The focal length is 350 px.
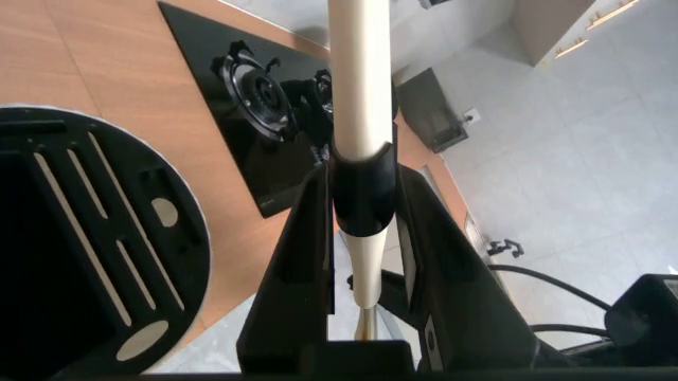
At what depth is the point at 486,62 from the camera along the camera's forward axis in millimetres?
1675

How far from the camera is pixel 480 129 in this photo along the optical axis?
5.713 ft

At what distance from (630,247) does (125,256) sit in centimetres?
198.4

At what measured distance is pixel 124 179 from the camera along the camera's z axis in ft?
0.573

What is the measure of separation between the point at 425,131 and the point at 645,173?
3.167ft

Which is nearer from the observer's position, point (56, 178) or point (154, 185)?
point (56, 178)

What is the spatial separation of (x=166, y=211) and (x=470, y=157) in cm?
182.3

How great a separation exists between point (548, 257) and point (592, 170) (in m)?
0.450

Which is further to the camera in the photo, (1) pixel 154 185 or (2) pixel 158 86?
(2) pixel 158 86

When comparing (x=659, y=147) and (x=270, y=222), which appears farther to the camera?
(x=659, y=147)

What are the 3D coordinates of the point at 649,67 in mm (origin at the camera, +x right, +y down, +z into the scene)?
(1270, -515, 1379)

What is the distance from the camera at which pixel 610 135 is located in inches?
59.43

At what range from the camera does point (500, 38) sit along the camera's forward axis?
1704 millimetres

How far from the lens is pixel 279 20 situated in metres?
0.918

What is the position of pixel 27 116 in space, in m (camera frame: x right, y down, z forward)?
(-0.135, -0.034, 0.150)

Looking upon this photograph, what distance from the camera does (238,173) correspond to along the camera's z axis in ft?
1.855

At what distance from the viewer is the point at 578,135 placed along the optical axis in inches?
61.94

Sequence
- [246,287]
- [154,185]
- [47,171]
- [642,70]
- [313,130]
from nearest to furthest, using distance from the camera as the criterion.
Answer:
[47,171] → [154,185] → [246,287] → [313,130] → [642,70]

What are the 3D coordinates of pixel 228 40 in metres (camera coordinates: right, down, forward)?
(-0.215, -0.307, 0.688)

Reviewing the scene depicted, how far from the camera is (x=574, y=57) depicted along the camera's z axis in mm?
1589

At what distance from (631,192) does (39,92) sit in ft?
6.550

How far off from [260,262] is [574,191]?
1648mm

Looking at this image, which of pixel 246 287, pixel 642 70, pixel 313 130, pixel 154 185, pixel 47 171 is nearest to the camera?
pixel 47 171
